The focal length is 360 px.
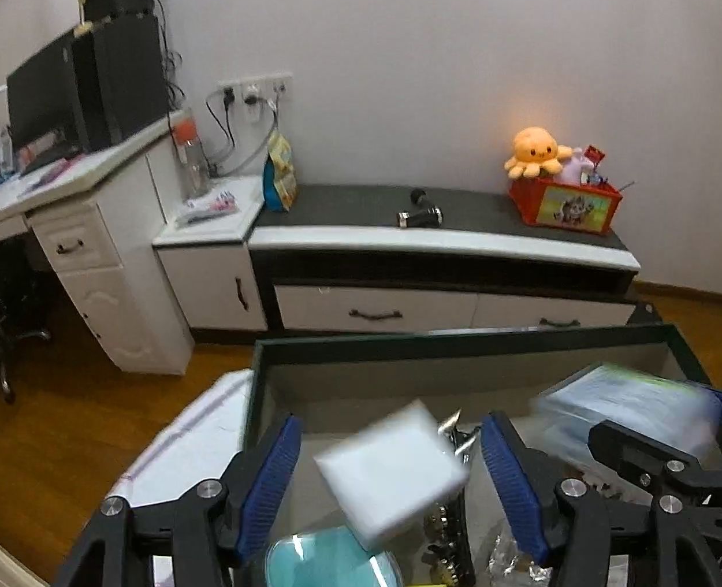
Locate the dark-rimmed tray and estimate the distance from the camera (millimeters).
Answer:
(454, 341), 183 millimeters

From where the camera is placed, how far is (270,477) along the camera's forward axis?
0.081m

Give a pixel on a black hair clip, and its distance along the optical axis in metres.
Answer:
(448, 541), 0.136 metres

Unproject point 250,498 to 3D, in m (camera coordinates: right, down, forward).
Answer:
(-0.026, 0.046, 0.069)

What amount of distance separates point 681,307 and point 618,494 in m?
1.986

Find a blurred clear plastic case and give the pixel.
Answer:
[627,408]

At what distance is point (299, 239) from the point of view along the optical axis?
36.47 inches

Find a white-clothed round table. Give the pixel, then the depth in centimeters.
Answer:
(194, 442), 19.1 centimeters

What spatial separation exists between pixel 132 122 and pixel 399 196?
34.33 inches

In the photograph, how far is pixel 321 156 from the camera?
1134 millimetres

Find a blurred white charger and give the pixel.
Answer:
(393, 480)

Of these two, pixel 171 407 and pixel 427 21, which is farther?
pixel 171 407

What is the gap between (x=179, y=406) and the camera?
3.284 ft

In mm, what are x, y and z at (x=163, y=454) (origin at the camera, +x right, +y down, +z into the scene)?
(-127, 97, 183)

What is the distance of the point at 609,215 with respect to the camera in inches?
37.10

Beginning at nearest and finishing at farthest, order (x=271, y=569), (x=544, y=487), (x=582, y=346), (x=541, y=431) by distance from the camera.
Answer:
(x=544, y=487), (x=271, y=569), (x=541, y=431), (x=582, y=346)

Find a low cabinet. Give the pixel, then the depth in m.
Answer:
(442, 246), 0.898 m

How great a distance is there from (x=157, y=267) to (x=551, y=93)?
53.47 inches

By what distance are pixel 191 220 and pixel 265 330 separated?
0.430 metres

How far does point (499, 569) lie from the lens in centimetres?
11.4

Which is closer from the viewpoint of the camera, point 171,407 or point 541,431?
point 541,431

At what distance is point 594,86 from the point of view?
2.833 feet

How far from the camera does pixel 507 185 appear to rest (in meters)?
1.151
